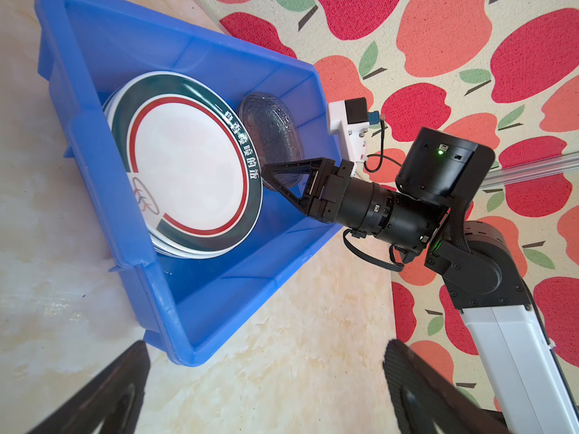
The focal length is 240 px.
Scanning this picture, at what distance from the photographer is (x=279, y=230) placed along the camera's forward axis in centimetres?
40.7

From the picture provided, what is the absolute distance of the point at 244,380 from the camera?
306 mm

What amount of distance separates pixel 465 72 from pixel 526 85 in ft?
0.45

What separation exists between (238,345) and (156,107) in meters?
0.27

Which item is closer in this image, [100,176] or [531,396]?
[100,176]

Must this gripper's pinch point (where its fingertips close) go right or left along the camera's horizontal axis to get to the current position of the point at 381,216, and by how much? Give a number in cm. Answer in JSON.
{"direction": "right", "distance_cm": 11.1}

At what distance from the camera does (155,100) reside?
0.22 m

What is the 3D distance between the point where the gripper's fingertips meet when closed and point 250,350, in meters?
0.26

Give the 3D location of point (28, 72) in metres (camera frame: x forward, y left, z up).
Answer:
(0.181, 0.219, 0.113)

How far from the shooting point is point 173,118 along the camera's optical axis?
9.55 inches

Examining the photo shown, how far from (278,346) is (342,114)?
0.31 m

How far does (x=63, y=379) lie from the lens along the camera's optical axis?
0.17 metres

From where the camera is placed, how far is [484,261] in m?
0.25

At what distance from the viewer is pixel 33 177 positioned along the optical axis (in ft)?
0.57

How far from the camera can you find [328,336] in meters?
0.48

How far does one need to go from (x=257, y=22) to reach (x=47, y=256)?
44.4 centimetres

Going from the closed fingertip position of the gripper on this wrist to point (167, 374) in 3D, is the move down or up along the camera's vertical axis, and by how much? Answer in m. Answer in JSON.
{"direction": "down", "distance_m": 0.097}

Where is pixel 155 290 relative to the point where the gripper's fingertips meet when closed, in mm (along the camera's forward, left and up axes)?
(53, 76, 6)

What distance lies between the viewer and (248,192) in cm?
30.9

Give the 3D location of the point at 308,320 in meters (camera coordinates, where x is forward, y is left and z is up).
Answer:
(0.436, -0.031, -0.170)

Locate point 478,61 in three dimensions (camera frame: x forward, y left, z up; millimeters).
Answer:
(497, -361, 281)

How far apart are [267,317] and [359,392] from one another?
0.33 m

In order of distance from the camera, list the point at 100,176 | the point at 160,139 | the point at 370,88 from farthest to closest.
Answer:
the point at 370,88
the point at 160,139
the point at 100,176

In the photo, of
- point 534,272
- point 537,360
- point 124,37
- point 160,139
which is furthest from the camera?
point 534,272

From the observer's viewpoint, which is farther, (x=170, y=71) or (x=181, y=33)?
(x=170, y=71)

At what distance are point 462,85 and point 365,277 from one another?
1.508 feet

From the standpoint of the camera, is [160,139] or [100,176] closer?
[100,176]
